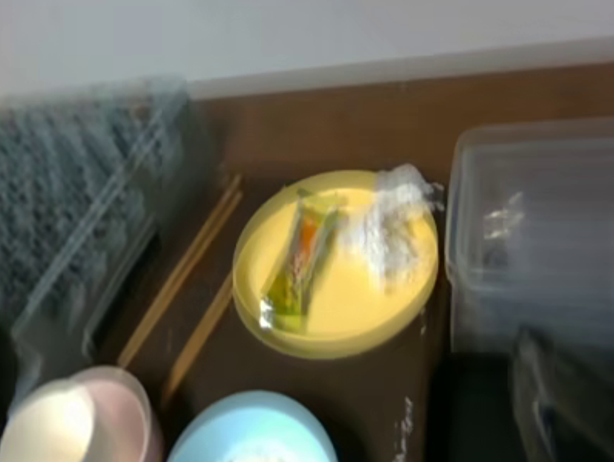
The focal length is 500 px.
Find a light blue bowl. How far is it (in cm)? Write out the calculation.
Position in the image: (252, 417)
Edge pixels: (187, 427), (321, 427)
Size in pixels = 321 - 187 = 134 px
True size: about 9.3 cm
Depth = focal length * true size / size in pixels = 500 * 9.3 / 134 = 34.7 cm
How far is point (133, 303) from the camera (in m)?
0.51
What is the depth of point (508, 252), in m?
0.38
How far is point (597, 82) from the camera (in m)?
0.52
